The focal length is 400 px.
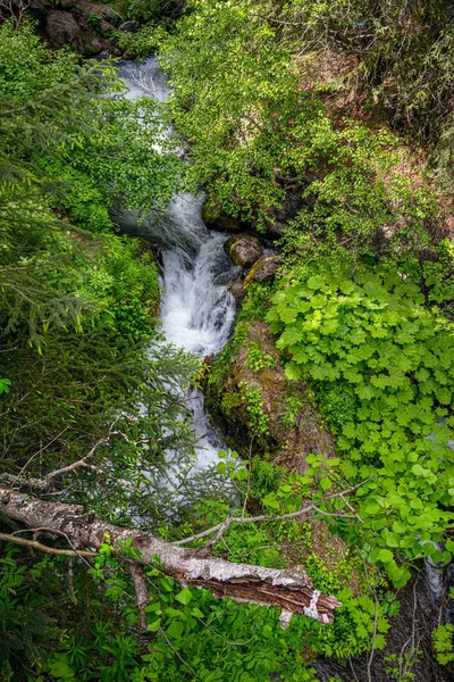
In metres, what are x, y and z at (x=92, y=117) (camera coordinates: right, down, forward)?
(-1.41, -2.33, 4.21)

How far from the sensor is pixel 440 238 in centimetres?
793

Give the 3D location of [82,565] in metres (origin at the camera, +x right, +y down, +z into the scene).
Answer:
(-1.18, 1.82, 3.28)

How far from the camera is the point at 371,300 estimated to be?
7.41m

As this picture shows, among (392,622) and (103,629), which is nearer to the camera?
(103,629)

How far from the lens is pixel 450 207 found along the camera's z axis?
7.57 metres

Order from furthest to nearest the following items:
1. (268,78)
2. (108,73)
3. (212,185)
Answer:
(212,185) → (268,78) → (108,73)

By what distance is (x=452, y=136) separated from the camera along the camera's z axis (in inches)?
278

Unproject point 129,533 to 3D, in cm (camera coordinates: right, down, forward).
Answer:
(-64, 127, 267)

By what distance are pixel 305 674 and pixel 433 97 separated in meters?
8.84

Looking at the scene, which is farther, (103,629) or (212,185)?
(212,185)

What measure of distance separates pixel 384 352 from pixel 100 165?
635 centimetres

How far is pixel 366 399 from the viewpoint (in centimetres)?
715

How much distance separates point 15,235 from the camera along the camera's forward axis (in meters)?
4.22

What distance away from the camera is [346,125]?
8.95 m

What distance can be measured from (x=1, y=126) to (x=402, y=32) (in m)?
7.60

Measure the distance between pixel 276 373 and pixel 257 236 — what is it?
4024mm

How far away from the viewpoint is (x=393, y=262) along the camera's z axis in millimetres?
8008

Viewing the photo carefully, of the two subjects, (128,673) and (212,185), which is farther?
(212,185)

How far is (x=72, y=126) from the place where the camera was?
4.10 m

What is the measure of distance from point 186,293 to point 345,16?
6189 mm

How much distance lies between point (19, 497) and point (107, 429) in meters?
1.47

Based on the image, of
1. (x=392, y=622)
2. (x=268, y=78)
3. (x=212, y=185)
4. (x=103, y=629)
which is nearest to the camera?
(x=103, y=629)
